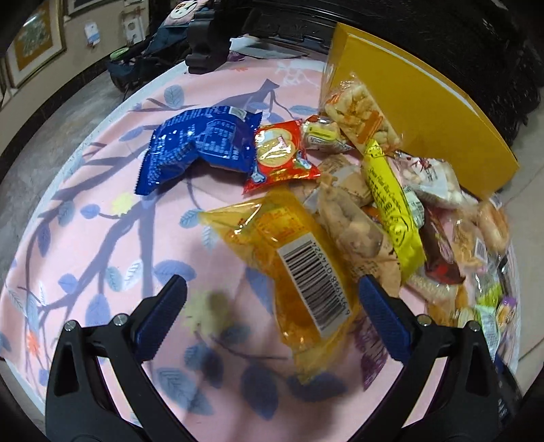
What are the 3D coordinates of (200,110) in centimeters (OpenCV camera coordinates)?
(-6.3, -9.3, 15.9)

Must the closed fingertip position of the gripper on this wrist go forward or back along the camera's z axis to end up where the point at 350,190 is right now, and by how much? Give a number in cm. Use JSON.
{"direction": "forward", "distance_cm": 2.3}

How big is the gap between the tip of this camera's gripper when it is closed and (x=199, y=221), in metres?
0.07

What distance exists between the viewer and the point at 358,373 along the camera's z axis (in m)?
0.11

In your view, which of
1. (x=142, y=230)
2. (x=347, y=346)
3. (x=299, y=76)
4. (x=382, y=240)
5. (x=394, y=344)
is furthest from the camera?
(x=299, y=76)

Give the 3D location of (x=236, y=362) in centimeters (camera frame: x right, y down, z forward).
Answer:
(-2.2, 9.2, 10.7)

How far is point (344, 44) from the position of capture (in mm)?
134

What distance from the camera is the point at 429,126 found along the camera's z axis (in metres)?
0.17

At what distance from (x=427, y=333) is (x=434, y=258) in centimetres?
8.3

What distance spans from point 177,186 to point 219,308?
10.4cm

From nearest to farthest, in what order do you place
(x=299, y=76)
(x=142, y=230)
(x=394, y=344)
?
(x=394, y=344)
(x=142, y=230)
(x=299, y=76)

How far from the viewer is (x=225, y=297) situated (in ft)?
0.42

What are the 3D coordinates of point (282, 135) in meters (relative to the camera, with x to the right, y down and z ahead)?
(0.010, -0.070, 0.171)

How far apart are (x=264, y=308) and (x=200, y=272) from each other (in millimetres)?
49

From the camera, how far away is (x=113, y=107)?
1.31 meters

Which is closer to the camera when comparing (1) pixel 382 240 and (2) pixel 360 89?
(1) pixel 382 240

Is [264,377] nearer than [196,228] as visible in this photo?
Yes

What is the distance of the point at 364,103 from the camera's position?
0.15m

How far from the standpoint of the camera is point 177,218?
0.15 m

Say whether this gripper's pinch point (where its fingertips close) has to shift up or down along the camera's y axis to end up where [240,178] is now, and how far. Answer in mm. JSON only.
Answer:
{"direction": "up", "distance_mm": 67}

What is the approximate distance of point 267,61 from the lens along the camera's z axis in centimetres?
31.6

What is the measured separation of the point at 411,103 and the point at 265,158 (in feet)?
0.54

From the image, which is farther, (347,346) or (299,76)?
(299,76)

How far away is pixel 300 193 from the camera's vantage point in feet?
0.54

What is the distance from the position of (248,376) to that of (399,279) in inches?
4.25

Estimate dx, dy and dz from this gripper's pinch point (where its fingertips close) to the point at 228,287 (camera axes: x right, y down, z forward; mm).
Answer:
(-28, 12, 0)

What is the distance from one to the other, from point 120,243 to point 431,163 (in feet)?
0.98
